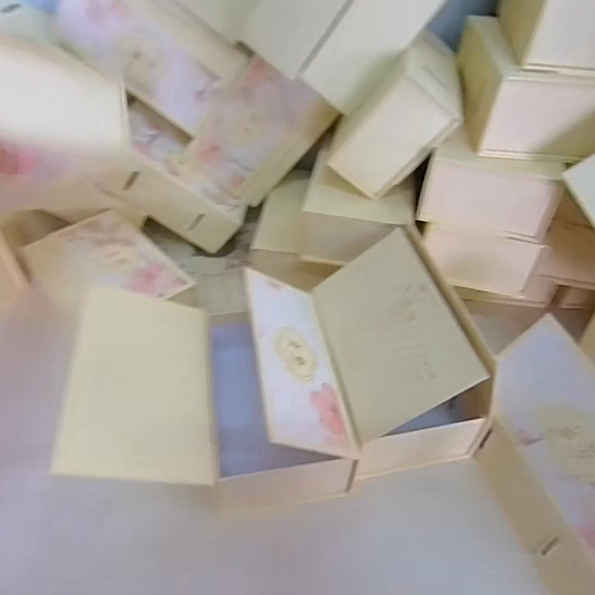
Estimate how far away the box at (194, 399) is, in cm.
36.9
